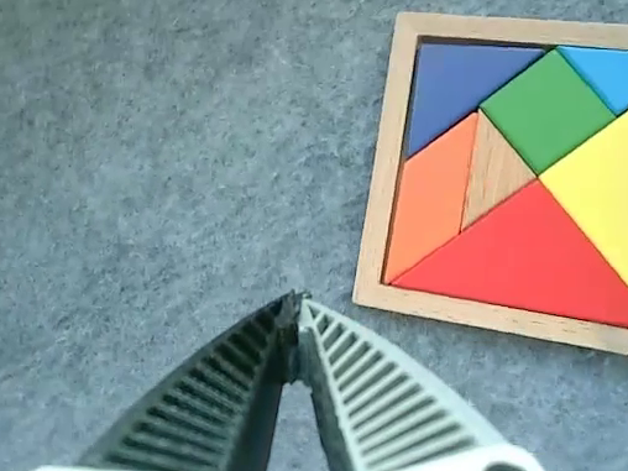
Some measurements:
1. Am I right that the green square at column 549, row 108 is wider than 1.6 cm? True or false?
True.
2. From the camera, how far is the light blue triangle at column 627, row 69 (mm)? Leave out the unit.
206
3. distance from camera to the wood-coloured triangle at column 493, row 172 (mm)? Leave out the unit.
213
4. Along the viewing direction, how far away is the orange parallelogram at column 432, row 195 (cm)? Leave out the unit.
21.7
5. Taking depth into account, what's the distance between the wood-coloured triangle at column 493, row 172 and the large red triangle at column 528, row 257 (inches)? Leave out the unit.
1.4
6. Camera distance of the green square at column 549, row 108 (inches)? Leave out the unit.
8.3
